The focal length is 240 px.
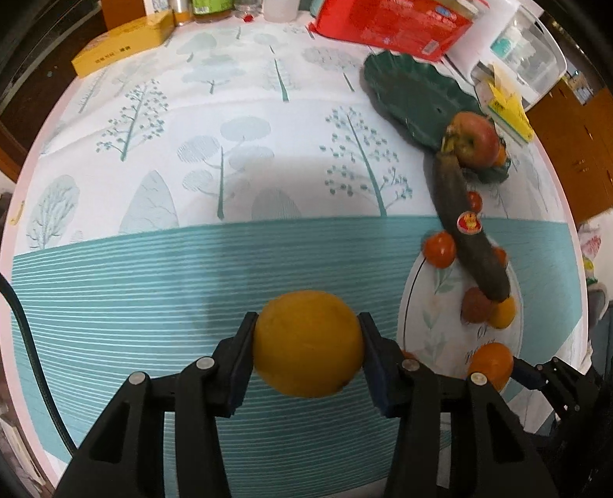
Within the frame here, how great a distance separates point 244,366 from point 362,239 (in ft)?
0.417

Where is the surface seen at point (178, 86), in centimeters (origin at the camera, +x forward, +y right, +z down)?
(19.3, -14.2, -18.3)

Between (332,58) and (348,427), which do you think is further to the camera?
(332,58)

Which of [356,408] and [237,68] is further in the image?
[237,68]

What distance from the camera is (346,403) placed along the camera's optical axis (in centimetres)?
14.1

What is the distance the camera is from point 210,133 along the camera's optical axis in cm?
18.1

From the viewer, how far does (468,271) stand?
6.91 inches

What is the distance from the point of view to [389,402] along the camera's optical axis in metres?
0.060

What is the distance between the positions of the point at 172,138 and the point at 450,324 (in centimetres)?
29.5

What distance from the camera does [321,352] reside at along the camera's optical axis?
3.33 inches

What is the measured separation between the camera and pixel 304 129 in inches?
7.80

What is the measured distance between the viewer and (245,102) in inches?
7.77

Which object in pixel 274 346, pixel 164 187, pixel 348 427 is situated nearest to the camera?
pixel 274 346

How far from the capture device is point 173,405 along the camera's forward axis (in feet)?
0.199

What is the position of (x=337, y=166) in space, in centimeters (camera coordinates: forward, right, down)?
(19.2, 2.6, -7.0)

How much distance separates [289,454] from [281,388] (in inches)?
3.65

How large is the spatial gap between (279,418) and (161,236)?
0.152 meters
